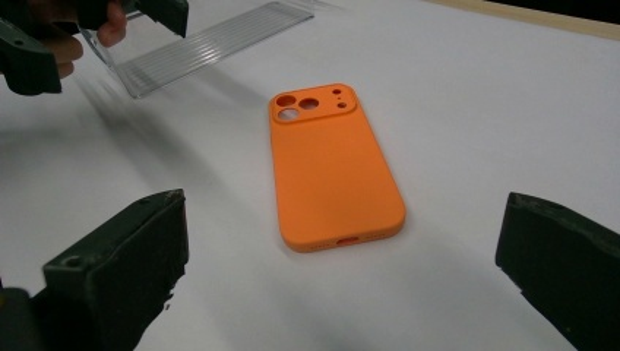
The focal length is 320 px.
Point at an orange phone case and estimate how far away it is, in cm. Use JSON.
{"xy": [341, 206], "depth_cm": 19.0}
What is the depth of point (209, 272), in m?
0.183
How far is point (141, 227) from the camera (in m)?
0.060
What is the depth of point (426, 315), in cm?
15.5
